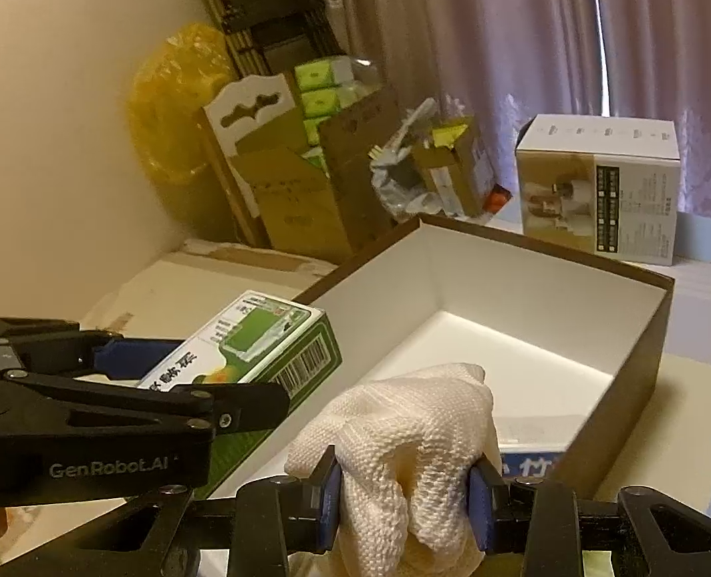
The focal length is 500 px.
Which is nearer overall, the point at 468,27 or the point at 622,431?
the point at 622,431

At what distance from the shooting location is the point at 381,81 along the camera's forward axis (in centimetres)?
134.0

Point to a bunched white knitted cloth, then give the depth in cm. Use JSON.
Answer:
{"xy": [413, 452], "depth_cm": 11.6}

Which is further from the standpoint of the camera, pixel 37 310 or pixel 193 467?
pixel 37 310

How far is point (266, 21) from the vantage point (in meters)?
1.599

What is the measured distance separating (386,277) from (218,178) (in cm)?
117.0

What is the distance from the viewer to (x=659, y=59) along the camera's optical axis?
110.2 cm

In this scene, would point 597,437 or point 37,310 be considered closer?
point 597,437

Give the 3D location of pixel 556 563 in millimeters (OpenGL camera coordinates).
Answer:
(28, -39, -60)

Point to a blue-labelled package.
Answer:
[530, 469]

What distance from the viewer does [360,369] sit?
1.530ft

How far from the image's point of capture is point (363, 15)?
1651 millimetres

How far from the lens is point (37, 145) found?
1.216m

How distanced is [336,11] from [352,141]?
0.904 meters

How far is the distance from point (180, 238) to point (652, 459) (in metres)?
1.596

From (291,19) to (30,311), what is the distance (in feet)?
4.416

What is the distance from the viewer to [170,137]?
1351 millimetres

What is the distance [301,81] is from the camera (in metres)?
1.376

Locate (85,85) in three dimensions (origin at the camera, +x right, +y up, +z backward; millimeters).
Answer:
(-829, 630, -1275)
